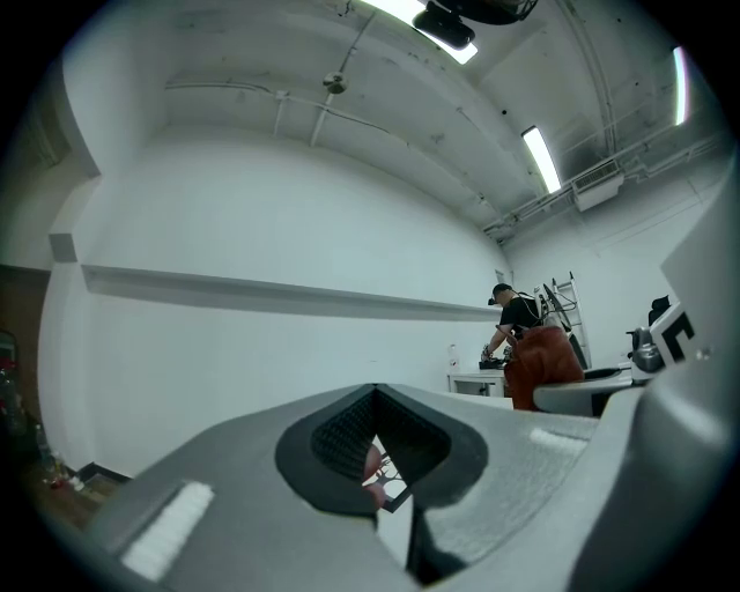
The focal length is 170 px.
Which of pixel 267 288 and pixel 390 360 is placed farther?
pixel 390 360

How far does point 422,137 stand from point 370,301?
1897mm

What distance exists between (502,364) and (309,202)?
7.186ft

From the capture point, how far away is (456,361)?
156.4cm

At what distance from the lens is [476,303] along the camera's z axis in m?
1.890

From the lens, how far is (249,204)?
0.948 metres

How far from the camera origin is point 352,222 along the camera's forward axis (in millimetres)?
1319

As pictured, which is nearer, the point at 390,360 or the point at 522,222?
the point at 390,360

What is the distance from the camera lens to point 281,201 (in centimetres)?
107.0

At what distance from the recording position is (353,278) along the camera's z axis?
1179 mm

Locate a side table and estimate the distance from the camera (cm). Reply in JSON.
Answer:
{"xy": [476, 377], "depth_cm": 127.0}

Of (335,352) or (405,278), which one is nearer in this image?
(335,352)

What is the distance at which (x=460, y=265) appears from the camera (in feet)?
6.335

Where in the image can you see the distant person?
[513, 324]

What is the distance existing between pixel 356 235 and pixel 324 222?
0.263 metres

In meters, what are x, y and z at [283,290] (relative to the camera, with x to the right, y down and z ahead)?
(-0.558, -0.035, 1.037)

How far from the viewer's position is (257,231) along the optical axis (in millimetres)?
938

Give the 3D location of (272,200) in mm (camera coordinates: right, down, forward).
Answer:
(-697, -672, 1036)

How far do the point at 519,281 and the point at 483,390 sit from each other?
2234 mm
